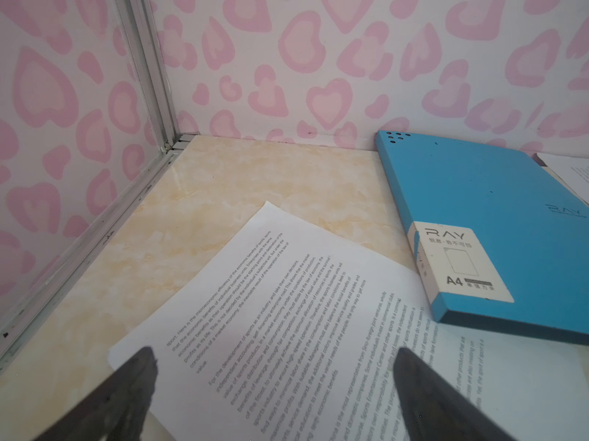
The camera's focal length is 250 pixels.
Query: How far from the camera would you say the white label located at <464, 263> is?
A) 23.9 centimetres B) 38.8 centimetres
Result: A)
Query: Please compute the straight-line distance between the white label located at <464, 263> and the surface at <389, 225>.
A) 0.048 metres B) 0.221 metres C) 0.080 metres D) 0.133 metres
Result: C)
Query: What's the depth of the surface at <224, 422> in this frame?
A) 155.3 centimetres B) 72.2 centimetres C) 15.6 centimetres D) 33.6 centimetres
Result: C)
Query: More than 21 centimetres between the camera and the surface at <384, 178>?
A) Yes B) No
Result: A)
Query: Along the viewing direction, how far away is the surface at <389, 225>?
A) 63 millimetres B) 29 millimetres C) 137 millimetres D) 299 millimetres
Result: D)
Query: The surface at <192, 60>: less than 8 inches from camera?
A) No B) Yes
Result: A)
